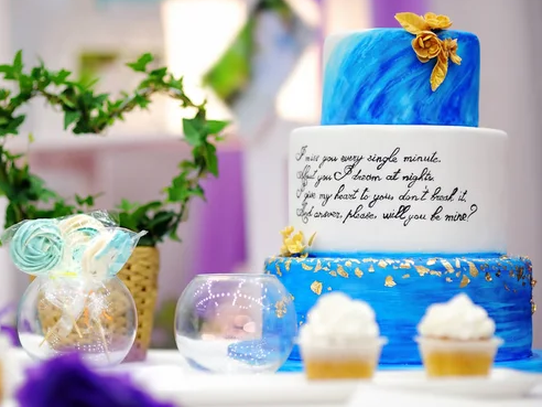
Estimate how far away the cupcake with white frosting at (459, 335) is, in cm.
124.2
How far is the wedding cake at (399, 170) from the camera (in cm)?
146.7
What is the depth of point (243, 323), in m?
1.323
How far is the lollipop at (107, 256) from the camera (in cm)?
138.3
